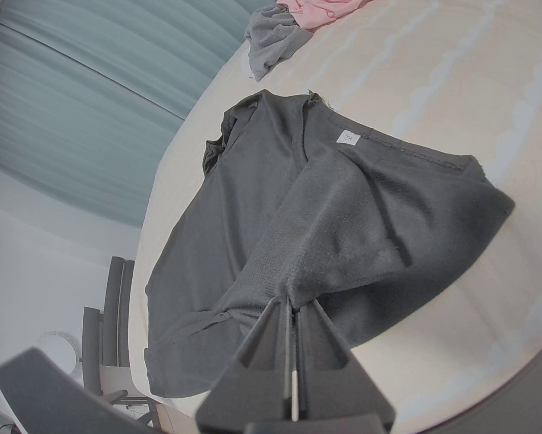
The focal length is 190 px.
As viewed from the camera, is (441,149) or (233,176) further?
(233,176)

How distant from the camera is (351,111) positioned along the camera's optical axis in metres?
0.15

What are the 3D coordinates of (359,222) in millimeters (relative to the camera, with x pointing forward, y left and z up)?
(104, -52, -4)

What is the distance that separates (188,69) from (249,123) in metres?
1.40

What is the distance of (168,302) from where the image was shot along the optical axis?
328 mm

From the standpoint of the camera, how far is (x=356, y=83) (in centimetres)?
15.6

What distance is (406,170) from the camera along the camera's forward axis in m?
0.10

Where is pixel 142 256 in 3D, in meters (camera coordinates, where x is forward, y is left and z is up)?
(0.712, 0.543, -0.172)

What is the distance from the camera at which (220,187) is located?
28.1 cm

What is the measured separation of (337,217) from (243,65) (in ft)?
1.53

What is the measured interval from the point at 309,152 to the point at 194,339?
0.28 meters

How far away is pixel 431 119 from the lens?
0.10 m

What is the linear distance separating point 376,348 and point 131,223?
288.3cm

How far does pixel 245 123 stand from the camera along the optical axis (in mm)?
279

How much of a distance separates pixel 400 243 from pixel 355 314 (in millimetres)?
48

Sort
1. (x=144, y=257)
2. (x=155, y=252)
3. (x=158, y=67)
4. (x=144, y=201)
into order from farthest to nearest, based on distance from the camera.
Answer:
(x=144, y=201) → (x=158, y=67) → (x=144, y=257) → (x=155, y=252)

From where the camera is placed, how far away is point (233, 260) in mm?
203

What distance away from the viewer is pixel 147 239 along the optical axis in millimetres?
708

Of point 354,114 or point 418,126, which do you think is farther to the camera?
point 354,114

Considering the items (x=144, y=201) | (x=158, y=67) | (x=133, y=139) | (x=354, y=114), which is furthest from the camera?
(x=144, y=201)

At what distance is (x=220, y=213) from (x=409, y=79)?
0.27 m

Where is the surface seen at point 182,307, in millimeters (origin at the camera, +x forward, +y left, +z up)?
(273, 140, -144)

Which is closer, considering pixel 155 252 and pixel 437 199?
pixel 437 199
